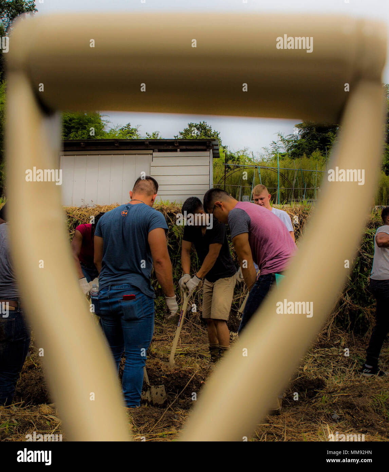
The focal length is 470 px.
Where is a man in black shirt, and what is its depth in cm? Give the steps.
Position in the image: (210, 272)
Endpoints: (196, 197), (223, 354)
Span in pixels = √((223 − 196)² + (354 − 197)²) = 159 px
Actual span ≈ 145.6 cm
Distance from the camera = focal length × actual span ÷ span in pixels = 470 × 145.6 ÷ 159 = 430.4 cm
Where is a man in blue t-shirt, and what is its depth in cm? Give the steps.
Position in the image: (131, 279)
Endpoints: (127, 406), (137, 179)
Span in pixels = √((137 − 127)² + (406 − 179)²) = 227 px
Actual span ≈ 149.0 cm
Distance from the camera = focal length × actual span ÷ span in pixels = 470 × 149.0 ÷ 227 = 308.5 cm
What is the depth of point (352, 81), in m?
1.722
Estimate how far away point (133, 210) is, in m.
3.181
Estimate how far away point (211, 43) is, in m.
1.682
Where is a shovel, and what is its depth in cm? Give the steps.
Position in the image: (178, 332)
Endpoints: (169, 366), (189, 292)
Span in pixels = √((189 − 169)² + (366 − 292)²) = 77 px
Actual span ≈ 65.5 cm
Distance from the camera = focal length × actual span ÷ span in pixels = 470 × 65.5 ÷ 77 = 399.8 cm
